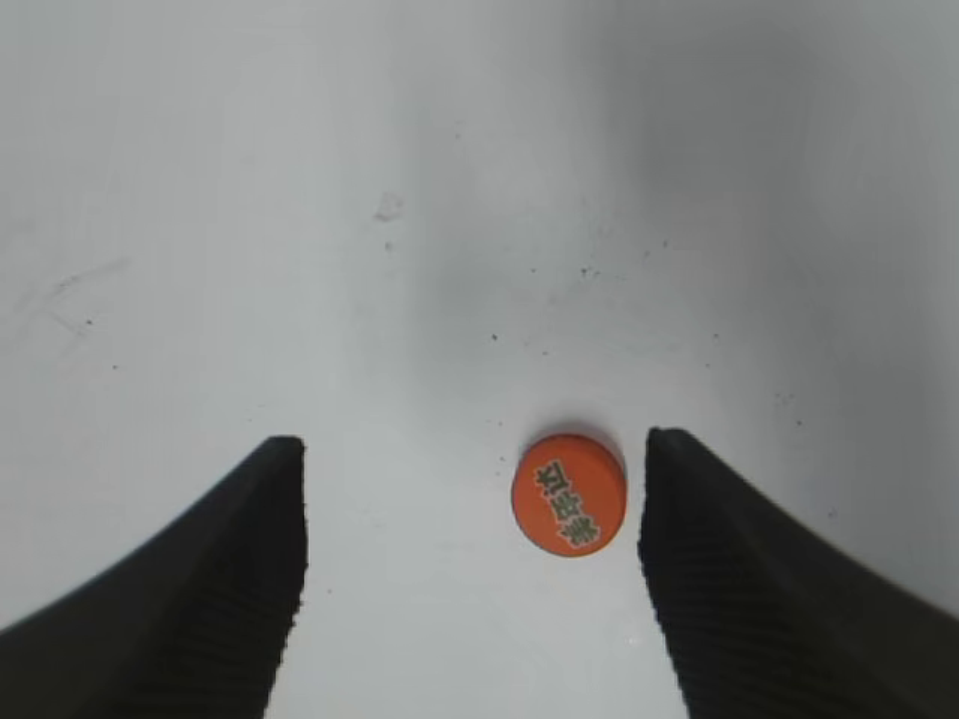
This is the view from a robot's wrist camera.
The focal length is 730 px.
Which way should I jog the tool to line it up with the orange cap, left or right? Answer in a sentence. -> I'm going with right.
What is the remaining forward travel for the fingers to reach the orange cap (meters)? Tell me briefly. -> 0.039 metres more.
